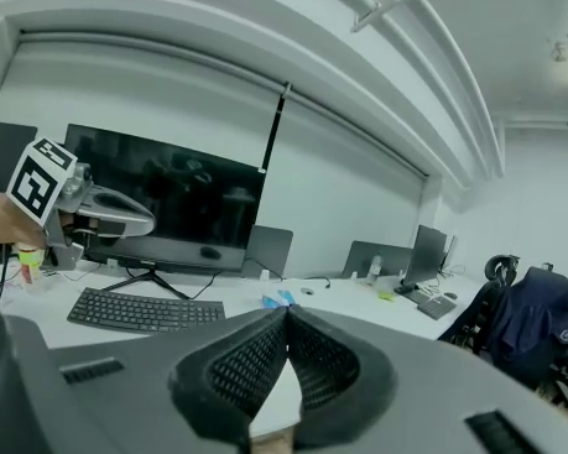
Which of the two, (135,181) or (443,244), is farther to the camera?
(443,244)

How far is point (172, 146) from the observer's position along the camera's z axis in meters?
0.45

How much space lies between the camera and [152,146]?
42.4 cm

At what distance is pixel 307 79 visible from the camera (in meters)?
0.81

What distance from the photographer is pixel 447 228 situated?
1822 millimetres

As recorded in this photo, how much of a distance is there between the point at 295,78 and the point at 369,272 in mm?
1196

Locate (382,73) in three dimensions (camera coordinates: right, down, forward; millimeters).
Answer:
(575, -892, 805)

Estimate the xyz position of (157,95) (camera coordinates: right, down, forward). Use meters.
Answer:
(-0.613, -0.613, 0.677)

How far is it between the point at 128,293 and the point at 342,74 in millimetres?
1375

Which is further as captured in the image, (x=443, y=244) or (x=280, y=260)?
(x=443, y=244)

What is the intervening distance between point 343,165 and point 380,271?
2.626 feet

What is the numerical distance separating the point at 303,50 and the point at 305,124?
41.7 centimetres

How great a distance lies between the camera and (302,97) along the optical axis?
0.94m

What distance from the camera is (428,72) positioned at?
2.125 ft

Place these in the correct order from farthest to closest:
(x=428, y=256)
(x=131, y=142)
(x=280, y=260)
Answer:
(x=428, y=256) → (x=280, y=260) → (x=131, y=142)

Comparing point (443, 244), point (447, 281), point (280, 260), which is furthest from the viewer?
point (447, 281)

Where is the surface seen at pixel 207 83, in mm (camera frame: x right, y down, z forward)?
(-395, -714, 754)

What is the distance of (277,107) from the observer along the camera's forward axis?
3.069 feet

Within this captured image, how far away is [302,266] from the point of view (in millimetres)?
1242

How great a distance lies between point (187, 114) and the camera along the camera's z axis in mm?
762

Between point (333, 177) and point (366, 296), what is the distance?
29.93 inches

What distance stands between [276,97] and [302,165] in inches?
16.79

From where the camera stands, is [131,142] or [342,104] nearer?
[131,142]
